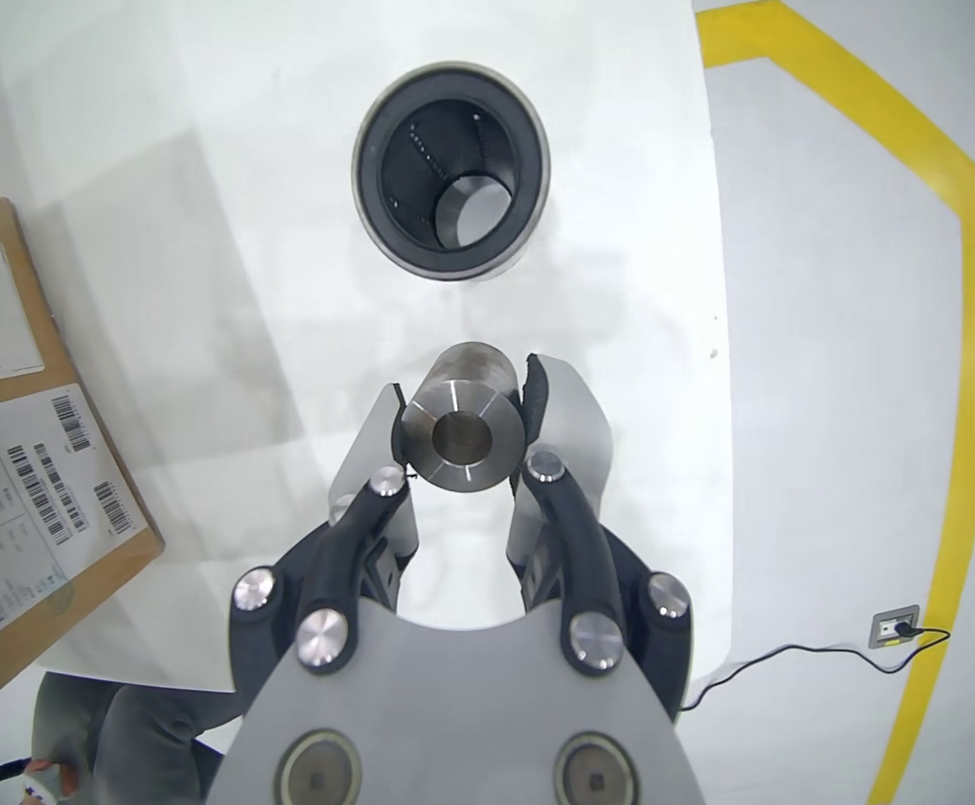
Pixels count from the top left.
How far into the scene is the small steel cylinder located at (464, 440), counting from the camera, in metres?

roughly 0.107 metres

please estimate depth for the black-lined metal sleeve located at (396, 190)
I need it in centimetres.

roughly 10.5 centimetres

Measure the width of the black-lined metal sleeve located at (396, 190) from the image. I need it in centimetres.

roughly 5.1 centimetres

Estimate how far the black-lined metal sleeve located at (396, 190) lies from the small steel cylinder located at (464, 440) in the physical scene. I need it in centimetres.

roughly 7.6 centimetres

